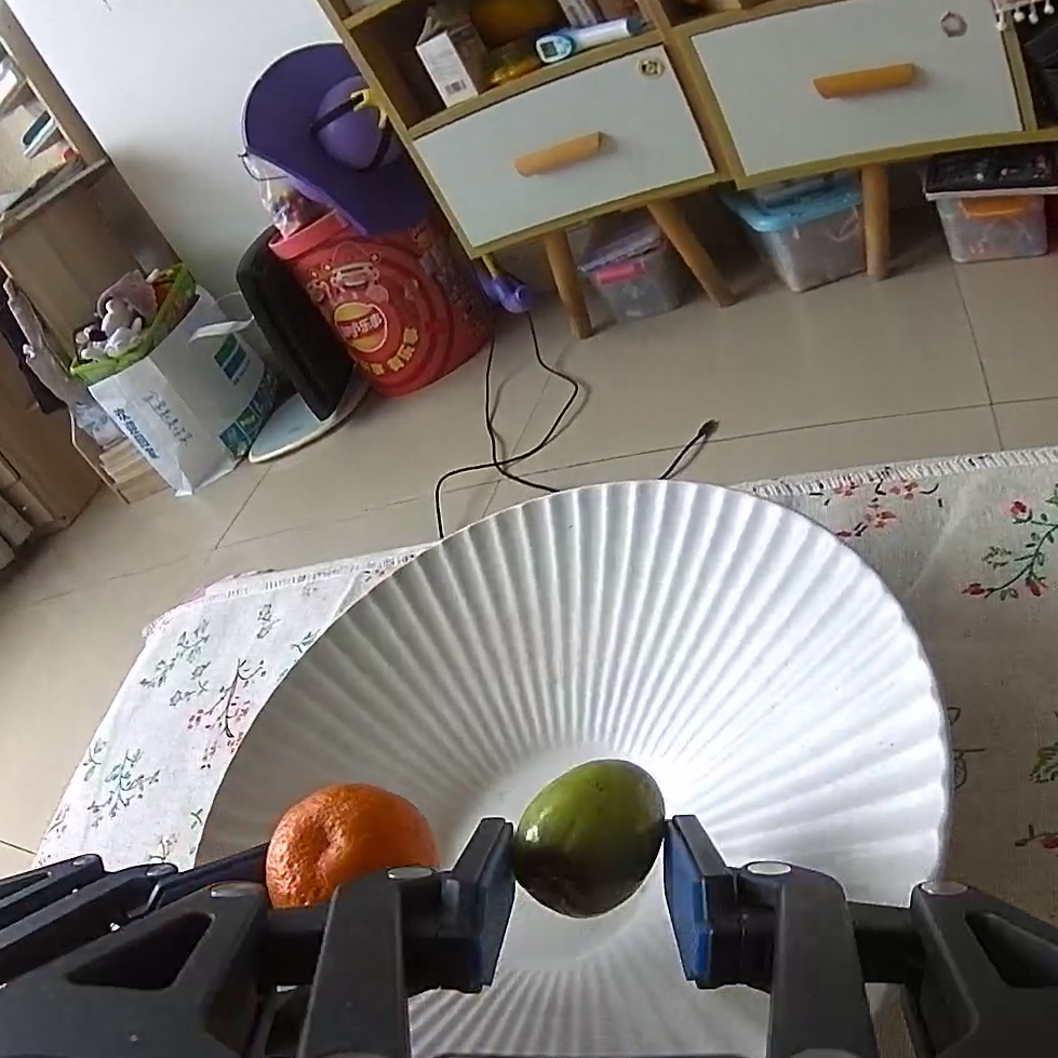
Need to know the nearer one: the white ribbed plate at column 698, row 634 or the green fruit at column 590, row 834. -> It looks like the green fruit is nearer.
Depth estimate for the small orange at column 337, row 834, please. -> About 16.3 centimetres.
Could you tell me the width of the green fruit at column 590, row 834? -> About 2.4 centimetres.
